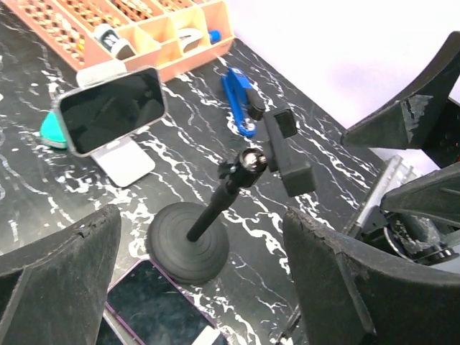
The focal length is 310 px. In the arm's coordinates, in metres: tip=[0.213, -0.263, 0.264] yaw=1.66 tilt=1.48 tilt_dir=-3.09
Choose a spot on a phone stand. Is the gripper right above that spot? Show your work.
Phone stand: at (187, 241)
Where the gripper would land: (126, 311)
Gap right in the picture: about 0.063 m
Gap up in the picture: about 0.086 m
Picture right, in the arm's axes = (cos(yaw), sin(yaw)) = (cos(1.66), sin(1.66)) = (-0.089, 0.996)
Picture up, in the arm's axes = (-sin(yaw), cos(yaw)) = (-0.996, -0.089)
Move = gap right * picture right + gap up * picture up = 0.063 * (-0.089, 0.996) + 0.086 * (-0.996, -0.089) = (-0.091, 0.055) m
Target = tip + move = (0.213, -0.263) + (-0.091, 0.055) = (0.122, -0.208) m
Distance to move = sqrt((-0.091)^2 + 0.055^2) = 0.106 m
Lined up (within 0.02 m)? 0.106 >= 0.02, so no
